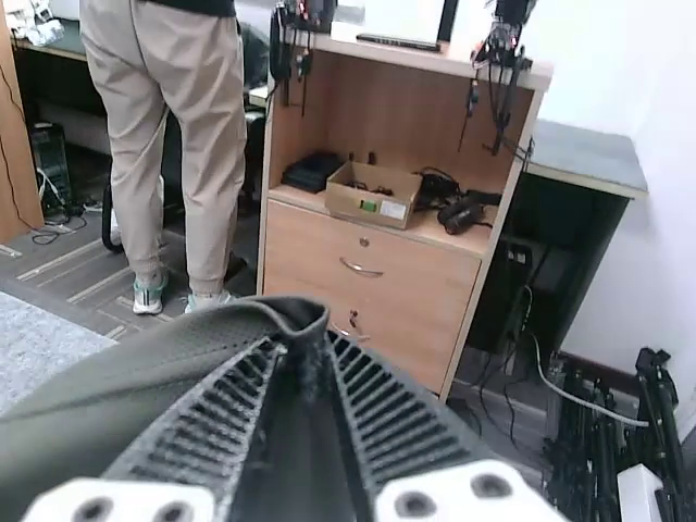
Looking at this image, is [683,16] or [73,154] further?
[73,154]

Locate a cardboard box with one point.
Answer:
[372, 196]

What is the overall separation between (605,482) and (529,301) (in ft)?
1.627

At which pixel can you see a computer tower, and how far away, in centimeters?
(48,152), 184.4 centimeters

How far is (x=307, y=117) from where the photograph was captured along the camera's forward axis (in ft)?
3.951

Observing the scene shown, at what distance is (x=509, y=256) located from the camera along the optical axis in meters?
1.239

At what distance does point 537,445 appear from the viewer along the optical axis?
1.225m

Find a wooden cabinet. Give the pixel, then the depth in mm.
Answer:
(370, 282), 1172 mm

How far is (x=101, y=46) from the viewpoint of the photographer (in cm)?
113.5

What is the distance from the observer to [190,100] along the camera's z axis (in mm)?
1160

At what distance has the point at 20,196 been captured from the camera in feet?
5.759

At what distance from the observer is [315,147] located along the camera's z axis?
4.218 feet

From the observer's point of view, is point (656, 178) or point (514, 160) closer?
point (514, 160)

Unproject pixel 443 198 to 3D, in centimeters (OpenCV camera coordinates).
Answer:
(25.2, -14.0, 122.7)

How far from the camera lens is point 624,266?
123.6cm

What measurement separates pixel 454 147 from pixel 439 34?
264 millimetres

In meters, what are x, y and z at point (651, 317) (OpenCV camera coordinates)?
(0.781, 0.157, 1.248)

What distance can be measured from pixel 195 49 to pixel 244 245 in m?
0.807

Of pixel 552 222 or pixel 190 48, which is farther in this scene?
pixel 552 222

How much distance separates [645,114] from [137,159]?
4.170 feet
